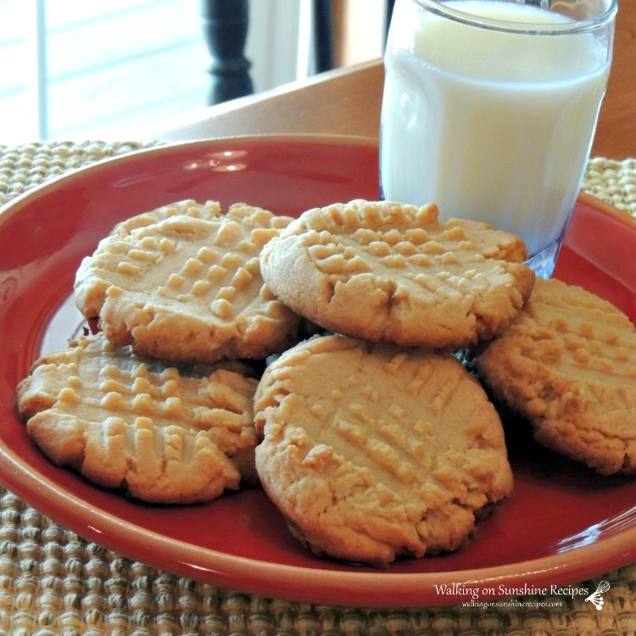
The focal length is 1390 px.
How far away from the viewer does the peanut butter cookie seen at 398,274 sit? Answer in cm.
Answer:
The camera sees the peanut butter cookie seen at 398,274 at a depth of 37.5 cm.
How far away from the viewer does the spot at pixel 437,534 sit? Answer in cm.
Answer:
The camera sees the spot at pixel 437,534 at a depth of 34.0 cm.
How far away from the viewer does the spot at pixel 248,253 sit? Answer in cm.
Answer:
The camera sees the spot at pixel 248,253 at a depth of 40.7 cm.
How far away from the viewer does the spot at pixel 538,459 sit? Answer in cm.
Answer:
The camera sees the spot at pixel 538,459 at a depth of 38.3 cm.
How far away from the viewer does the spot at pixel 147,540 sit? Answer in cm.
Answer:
The camera sees the spot at pixel 147,540 at a depth of 32.5 cm.
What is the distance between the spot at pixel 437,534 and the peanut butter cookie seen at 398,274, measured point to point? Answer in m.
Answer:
The estimated distance from the peanut butter cookie seen at 398,274 to the spot at pixel 437,534 is 0.074 m.
